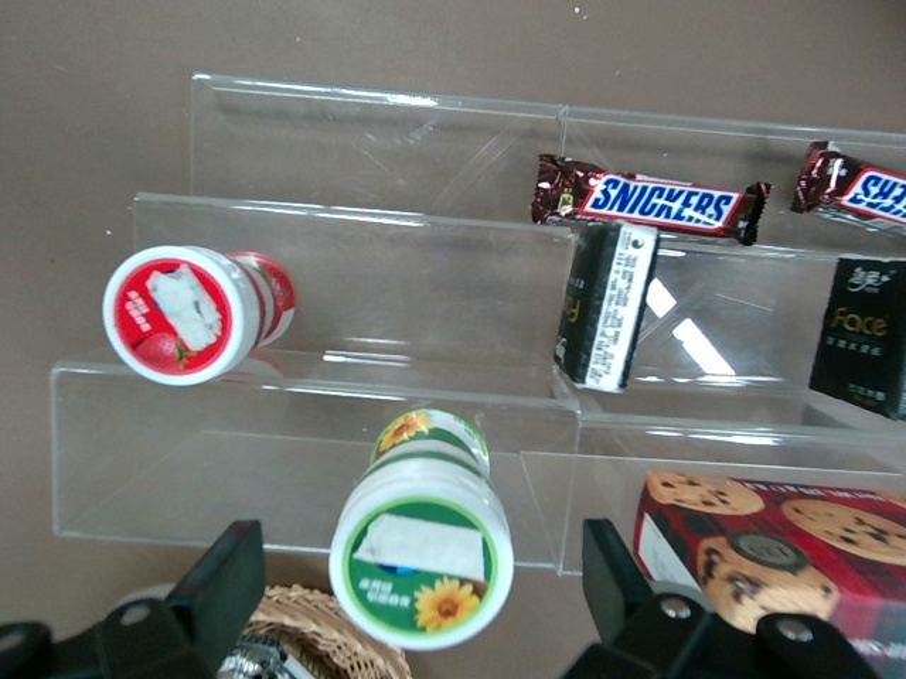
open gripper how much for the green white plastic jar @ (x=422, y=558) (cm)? 5.3 cm.
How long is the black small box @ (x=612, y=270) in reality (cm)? 7.4 cm.
